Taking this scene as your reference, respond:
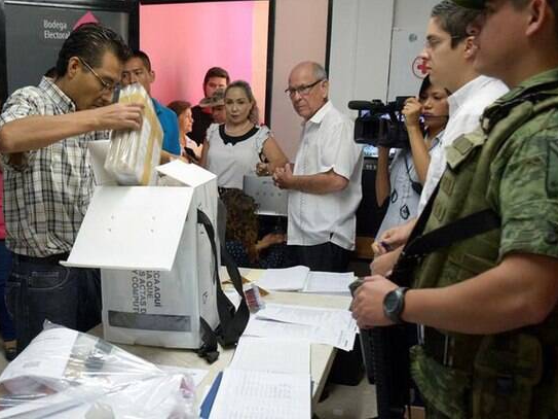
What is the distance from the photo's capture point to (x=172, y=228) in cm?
98

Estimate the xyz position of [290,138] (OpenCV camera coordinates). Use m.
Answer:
(0.08, -0.52, 3.61)

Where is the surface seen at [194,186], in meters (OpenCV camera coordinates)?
(-0.19, -0.05, 1.08)

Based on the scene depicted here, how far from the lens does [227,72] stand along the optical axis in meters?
3.61

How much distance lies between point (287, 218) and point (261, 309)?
1.34 m

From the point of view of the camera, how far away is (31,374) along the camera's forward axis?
821 millimetres

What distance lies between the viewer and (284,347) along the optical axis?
1.20m

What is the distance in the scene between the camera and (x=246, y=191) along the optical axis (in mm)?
2745

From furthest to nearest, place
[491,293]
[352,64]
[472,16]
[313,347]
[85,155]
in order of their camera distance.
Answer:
[352,64]
[85,155]
[313,347]
[472,16]
[491,293]

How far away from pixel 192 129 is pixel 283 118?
69cm

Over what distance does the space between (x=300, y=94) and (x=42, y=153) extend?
146 centimetres

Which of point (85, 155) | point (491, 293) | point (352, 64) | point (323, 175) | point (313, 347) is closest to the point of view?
point (491, 293)

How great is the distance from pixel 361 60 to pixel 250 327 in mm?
2490

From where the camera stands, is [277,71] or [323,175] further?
[277,71]

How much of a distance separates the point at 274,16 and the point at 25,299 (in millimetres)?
2703

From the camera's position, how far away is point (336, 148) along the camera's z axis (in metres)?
2.46

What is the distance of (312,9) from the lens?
11.1 ft

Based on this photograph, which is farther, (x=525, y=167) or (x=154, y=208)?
(x=154, y=208)

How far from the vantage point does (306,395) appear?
3.18 ft

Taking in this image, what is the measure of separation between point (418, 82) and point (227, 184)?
1.51 meters

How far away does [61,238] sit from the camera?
1429 mm

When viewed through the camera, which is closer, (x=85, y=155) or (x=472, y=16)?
(x=472, y=16)

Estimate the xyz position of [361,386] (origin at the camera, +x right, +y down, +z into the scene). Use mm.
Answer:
(416, 894, 2464)
